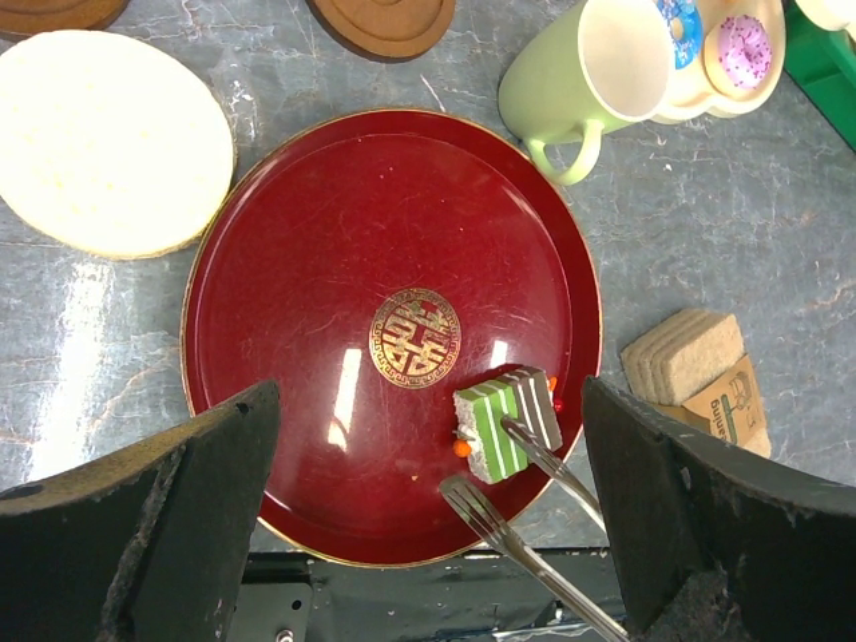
What is the current distance between the fingertips and the red tray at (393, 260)? -> 220mm
